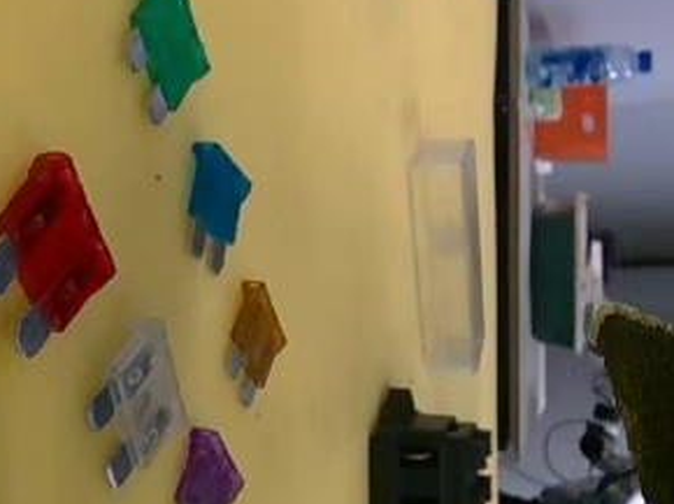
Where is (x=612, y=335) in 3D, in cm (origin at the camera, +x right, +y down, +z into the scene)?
(3.0, 0.9, 10.6)

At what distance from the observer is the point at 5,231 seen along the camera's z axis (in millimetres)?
101

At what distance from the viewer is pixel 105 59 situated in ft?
0.414

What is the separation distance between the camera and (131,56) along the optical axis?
0.430 feet

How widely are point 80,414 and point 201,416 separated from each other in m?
0.043

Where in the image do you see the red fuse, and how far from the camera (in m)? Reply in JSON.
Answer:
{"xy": [56, 231], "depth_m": 0.106}

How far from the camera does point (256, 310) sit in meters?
0.179

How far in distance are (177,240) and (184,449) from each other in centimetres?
3.5

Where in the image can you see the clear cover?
[447, 249]

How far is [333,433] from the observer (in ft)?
0.794

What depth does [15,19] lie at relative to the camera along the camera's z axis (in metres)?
0.105

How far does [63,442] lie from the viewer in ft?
0.370

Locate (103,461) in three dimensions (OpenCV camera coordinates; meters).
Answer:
(-0.032, 0.029, 0.123)

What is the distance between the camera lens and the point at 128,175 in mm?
132
